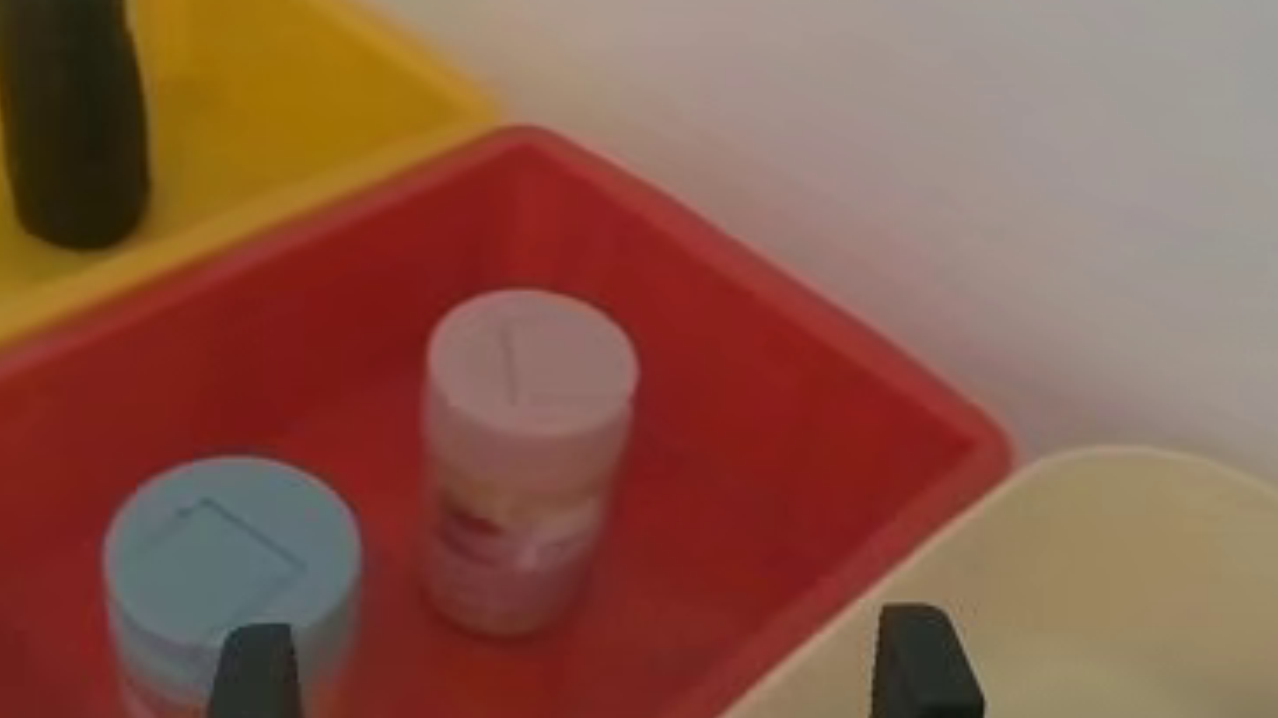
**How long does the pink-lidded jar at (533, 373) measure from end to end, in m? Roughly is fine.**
0.09m

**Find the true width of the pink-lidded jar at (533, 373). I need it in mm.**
44mm

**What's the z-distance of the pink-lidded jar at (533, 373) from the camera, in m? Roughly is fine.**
0.32m

